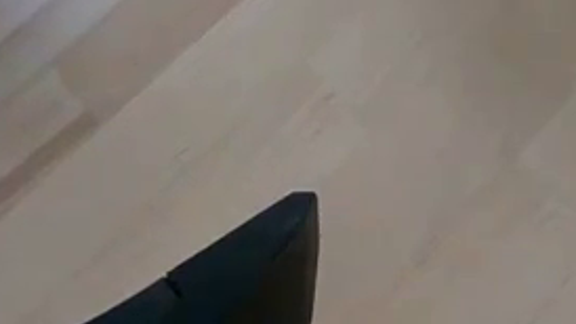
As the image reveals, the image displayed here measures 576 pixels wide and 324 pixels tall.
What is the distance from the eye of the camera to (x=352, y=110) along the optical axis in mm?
277

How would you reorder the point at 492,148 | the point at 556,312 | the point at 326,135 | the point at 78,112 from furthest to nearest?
the point at 78,112 → the point at 326,135 → the point at 492,148 → the point at 556,312

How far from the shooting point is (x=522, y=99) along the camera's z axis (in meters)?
0.254

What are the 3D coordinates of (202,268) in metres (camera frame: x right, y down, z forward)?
(-0.009, 0.012, 0.081)

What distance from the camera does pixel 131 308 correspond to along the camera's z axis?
7.3 cm

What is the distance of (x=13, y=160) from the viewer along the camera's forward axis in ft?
1.065

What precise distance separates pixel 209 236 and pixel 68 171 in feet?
0.249

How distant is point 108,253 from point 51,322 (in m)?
0.033

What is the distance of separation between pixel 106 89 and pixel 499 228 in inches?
7.31

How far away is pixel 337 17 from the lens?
0.967 feet

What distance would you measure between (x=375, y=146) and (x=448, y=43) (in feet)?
0.174

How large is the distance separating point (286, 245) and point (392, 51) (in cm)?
20.4

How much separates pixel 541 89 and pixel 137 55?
0.594ft

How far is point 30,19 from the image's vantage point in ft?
1.156

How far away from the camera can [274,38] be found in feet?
0.989

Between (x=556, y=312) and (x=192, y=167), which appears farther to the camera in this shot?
(x=192, y=167)

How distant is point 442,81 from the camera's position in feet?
0.879

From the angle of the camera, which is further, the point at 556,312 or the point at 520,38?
the point at 520,38

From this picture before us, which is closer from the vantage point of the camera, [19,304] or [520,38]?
[520,38]

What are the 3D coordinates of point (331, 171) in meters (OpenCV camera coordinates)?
(0.018, 0.003, 0.271)

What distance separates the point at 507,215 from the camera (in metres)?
0.241

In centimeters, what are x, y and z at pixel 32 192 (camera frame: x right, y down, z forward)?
(-10.8, 1.2, 31.5)

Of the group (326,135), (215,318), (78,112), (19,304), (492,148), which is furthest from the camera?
(78,112)
